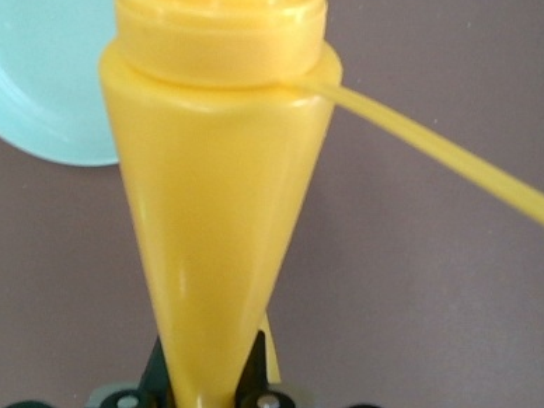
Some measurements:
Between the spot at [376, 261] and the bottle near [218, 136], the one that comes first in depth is the bottle near [218, 136].
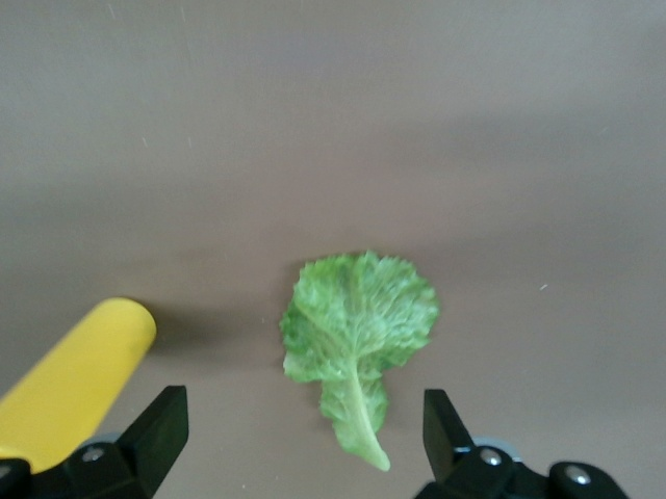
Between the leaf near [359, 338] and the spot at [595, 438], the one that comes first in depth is the leaf near [359, 338].
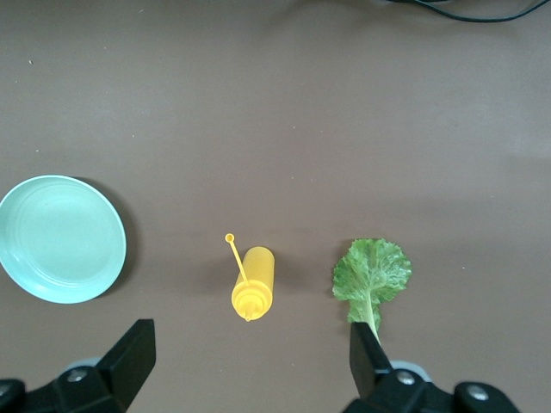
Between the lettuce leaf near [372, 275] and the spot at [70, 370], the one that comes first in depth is the spot at [70, 370].
